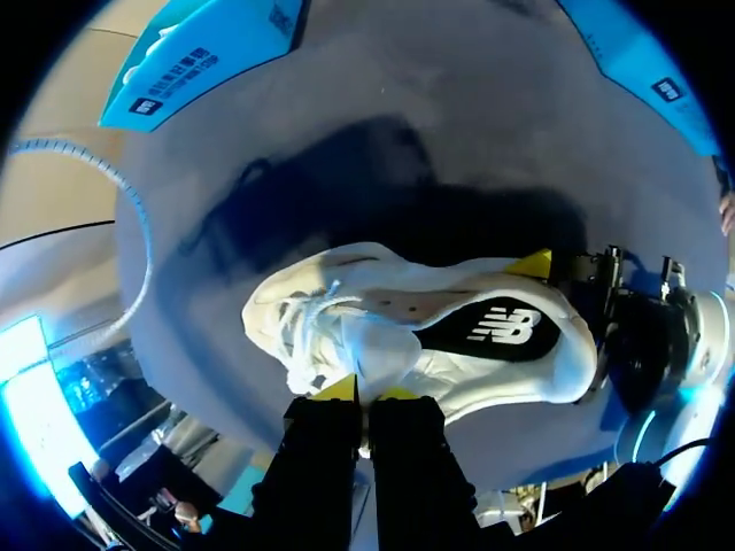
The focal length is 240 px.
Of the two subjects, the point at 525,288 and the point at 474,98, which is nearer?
the point at 525,288

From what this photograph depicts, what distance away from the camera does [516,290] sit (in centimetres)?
12.4

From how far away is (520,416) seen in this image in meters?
0.216

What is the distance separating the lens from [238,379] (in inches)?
12.24

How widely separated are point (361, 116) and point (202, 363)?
0.429 meters

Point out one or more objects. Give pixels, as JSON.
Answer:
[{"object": "white tongue", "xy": [373, 344]}]

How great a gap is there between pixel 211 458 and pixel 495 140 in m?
1.295

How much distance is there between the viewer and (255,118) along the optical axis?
220 mm

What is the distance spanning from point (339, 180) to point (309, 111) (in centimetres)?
9.1

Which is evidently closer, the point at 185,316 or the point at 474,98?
the point at 474,98

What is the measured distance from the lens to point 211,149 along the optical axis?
24.4cm

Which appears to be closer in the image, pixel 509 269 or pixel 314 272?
pixel 509 269

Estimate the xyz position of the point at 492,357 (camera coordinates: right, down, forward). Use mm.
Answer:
(105, 63, 175)

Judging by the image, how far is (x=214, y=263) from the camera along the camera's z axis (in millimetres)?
275

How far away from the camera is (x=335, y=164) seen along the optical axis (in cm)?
21.2

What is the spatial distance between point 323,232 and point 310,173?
61 mm

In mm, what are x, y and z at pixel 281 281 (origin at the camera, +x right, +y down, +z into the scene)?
(-71, 0, 197)

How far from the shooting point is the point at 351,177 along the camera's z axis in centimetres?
21.1
